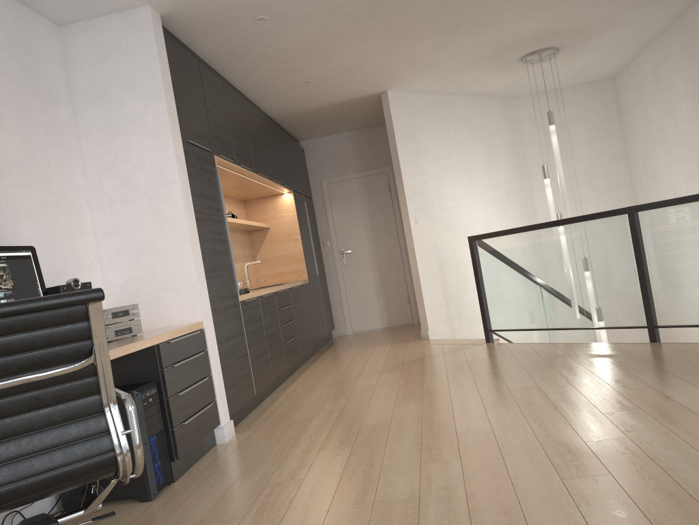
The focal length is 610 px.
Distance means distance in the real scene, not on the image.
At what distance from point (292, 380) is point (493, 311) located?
1.93 m

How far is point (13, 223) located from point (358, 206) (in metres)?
5.45

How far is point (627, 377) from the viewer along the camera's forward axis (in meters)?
3.56

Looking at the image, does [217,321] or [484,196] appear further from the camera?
[484,196]

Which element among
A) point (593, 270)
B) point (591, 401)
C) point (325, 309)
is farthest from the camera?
point (325, 309)

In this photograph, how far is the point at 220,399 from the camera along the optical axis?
12.2 ft

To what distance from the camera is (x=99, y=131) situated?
374 cm

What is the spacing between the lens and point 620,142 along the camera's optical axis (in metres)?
7.71

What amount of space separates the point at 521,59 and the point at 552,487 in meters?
5.00

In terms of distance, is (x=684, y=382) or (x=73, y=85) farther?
(x=73, y=85)

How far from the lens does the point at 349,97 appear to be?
256 inches

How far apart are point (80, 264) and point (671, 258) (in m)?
3.89

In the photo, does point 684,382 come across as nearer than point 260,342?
Yes

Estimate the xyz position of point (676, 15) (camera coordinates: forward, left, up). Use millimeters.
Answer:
(5643, -3045, 2300)

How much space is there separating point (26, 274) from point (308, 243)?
15.5ft

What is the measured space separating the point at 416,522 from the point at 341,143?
6.54 m

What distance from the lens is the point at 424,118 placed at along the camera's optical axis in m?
6.78

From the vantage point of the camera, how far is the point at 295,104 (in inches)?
252

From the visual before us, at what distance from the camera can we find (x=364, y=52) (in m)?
5.18

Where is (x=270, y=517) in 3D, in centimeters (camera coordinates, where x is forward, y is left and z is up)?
(241, 31, -101)

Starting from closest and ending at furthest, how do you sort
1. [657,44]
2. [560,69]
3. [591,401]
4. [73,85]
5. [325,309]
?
[591,401], [73,85], [657,44], [560,69], [325,309]

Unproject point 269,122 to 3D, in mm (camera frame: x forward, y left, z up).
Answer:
(6412, 850, 1486)

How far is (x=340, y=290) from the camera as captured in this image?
819 cm
